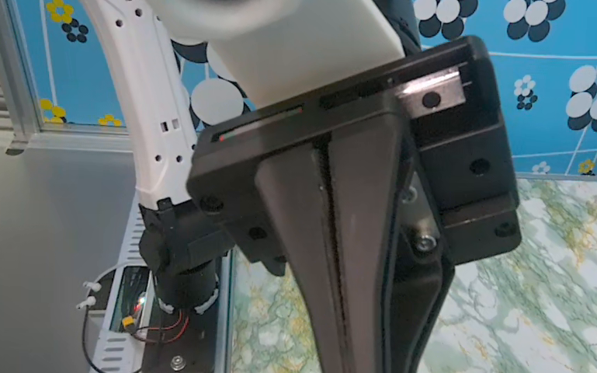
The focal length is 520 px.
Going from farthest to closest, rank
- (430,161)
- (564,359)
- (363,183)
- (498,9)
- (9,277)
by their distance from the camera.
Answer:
(498,9) > (9,277) > (564,359) > (430,161) > (363,183)

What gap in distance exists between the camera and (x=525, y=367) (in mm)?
569

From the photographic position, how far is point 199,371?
0.543 metres

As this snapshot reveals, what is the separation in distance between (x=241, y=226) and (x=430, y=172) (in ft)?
0.228

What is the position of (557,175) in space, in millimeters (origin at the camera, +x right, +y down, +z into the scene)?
(456, -18, 865)

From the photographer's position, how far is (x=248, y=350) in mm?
568

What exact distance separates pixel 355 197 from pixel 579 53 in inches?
32.53

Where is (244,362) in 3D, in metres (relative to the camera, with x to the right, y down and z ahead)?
(-0.051, 0.175, 0.558)

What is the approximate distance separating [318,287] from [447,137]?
0.061m

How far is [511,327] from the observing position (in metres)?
0.611

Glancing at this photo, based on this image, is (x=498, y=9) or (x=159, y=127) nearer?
(x=159, y=127)

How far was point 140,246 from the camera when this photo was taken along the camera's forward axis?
54.7 centimetres

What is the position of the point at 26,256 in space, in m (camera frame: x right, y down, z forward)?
(-0.305, 0.077, 0.646)

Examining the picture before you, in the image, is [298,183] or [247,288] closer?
[298,183]

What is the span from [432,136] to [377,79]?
23 millimetres

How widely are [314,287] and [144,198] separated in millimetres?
415

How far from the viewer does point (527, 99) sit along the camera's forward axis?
849mm

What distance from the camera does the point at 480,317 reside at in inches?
24.40

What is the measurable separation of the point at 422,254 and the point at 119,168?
0.674m

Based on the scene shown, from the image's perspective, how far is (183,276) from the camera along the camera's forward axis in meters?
0.559

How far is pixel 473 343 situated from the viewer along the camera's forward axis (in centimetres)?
59.0

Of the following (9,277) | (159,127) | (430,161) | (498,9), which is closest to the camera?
(430,161)

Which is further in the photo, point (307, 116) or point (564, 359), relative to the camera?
point (564, 359)
